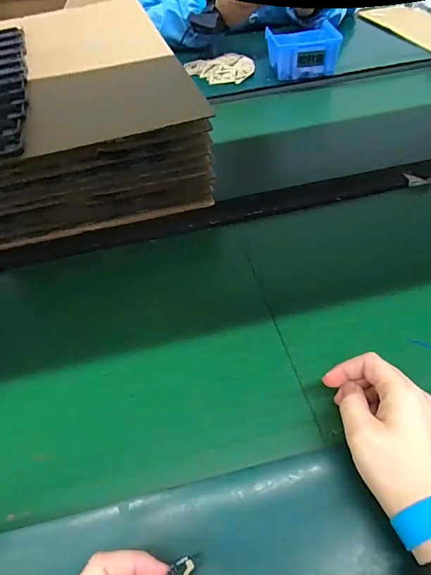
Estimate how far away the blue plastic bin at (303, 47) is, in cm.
79.0
